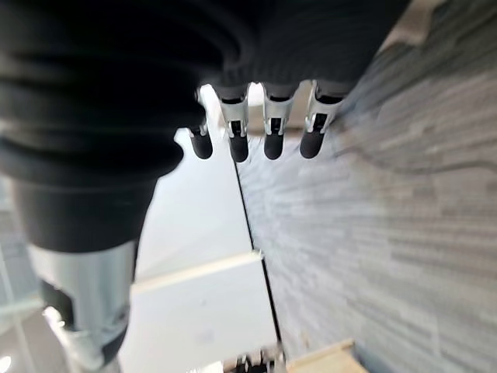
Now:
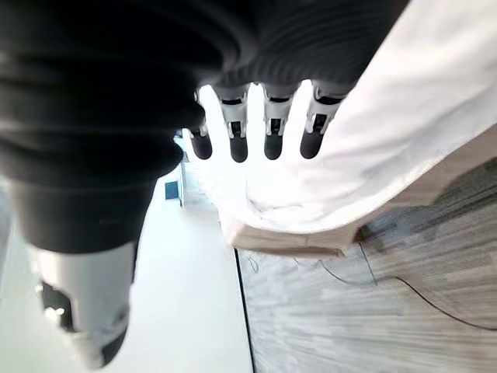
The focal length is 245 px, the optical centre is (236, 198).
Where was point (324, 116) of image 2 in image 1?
on the gripper
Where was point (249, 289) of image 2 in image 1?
[244, 178]
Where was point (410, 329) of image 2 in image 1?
[353, 188]
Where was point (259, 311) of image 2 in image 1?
[253, 194]
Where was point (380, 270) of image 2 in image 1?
[340, 147]
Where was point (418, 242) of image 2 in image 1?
[367, 121]
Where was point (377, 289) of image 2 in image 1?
[336, 162]
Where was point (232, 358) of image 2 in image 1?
[232, 230]
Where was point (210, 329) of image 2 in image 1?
[214, 210]
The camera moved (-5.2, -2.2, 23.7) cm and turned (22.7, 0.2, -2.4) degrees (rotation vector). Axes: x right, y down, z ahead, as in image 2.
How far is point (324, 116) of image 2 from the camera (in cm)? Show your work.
Match in image 1: it moves with the camera, so can't triangulate
Depth by eye ≈ 12.7 cm
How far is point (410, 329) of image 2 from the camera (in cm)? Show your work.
Match in image 1: (353, 188)
Lens distortion: small
With the camera's turn undone = (353, 188) rotated by (-22.7, -0.2, 2.4) degrees = (358, 294)
Disparity in x = 358 − 410 = -52 px
Pixels from centre = 358 − 236 = 122 px
Depth = (focal length × move right − pixels from centre × move ahead) ÷ disparity = (245 × (-5.2) − 122 × 23.7) ÷ (-52) = (-1274 − 2891.4) ÷ (-52) = -4165.4 ÷ (-52) = 80.1 cm
